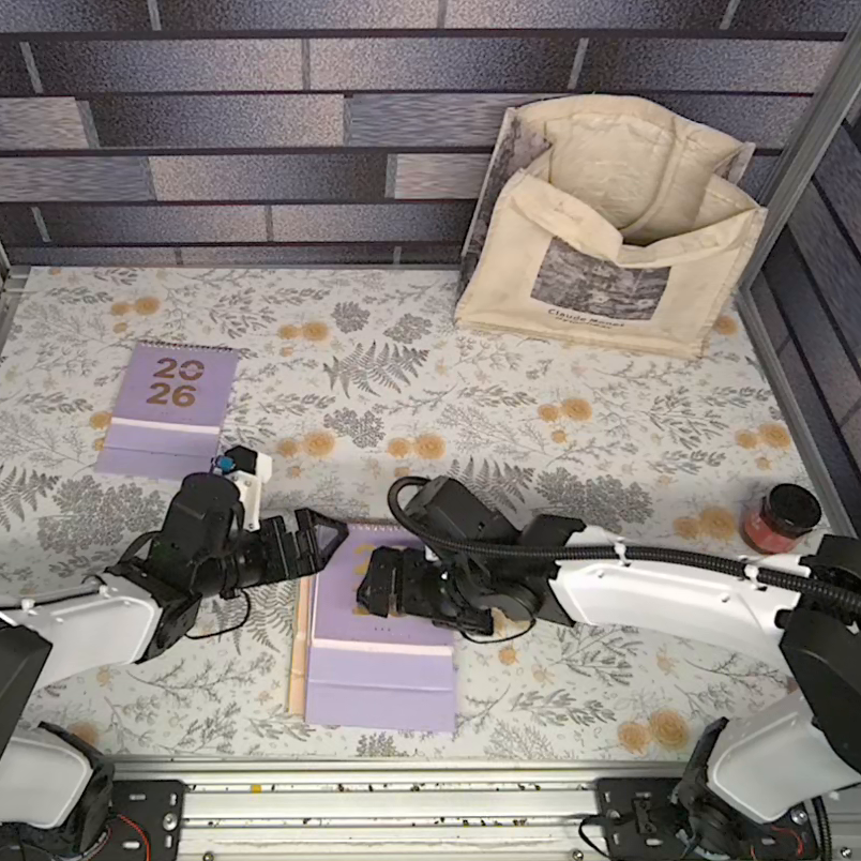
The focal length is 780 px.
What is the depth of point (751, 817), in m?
0.628
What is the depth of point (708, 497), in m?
0.986
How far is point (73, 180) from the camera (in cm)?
114.8
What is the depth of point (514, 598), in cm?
62.5
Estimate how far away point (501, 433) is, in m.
1.047
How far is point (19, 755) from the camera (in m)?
0.547
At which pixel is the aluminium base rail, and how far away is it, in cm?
(525, 857), 74.6 cm
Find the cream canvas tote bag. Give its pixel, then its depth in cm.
(627, 224), 113.5 cm
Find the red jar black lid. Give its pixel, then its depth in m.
(786, 512), 0.921 m
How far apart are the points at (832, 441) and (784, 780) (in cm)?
60.7
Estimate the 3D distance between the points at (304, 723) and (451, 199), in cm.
73.8
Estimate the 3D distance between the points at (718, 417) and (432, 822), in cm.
64.2
